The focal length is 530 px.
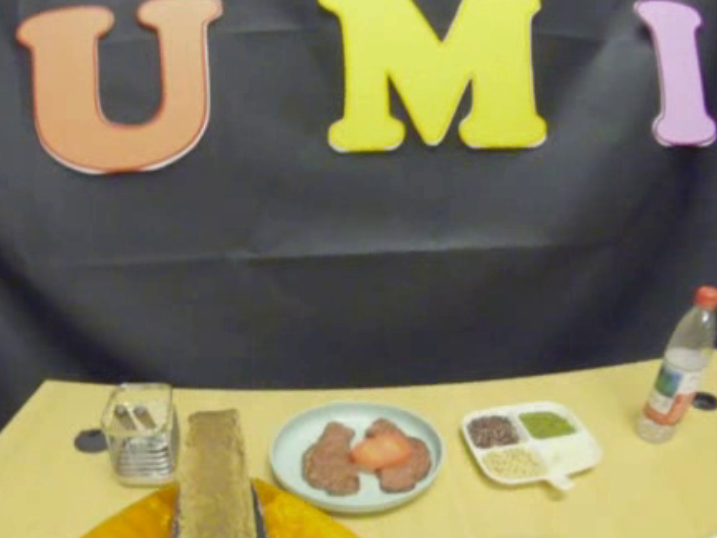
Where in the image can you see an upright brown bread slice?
(216, 528)

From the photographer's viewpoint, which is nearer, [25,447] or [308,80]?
[25,447]

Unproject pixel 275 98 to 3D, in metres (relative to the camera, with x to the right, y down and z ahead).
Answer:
(-0.115, -0.292, 0.753)

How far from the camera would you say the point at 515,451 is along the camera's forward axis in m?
0.601

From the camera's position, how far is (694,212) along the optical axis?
898 millimetres

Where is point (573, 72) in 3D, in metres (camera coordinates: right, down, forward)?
(0.384, -0.368, 0.794)

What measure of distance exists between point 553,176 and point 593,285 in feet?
0.795

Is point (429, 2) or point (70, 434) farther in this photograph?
point (429, 2)

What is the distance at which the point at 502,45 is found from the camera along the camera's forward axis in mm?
769

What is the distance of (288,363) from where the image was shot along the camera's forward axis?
2.844ft

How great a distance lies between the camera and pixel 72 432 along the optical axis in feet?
1.984

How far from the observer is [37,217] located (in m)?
0.717

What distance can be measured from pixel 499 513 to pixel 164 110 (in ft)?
2.497

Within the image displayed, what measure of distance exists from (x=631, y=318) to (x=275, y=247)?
70.8 cm

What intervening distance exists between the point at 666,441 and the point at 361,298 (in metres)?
0.543

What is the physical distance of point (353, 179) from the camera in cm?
80.6

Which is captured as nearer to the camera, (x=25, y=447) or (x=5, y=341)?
(x=25, y=447)

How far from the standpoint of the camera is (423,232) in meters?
0.842
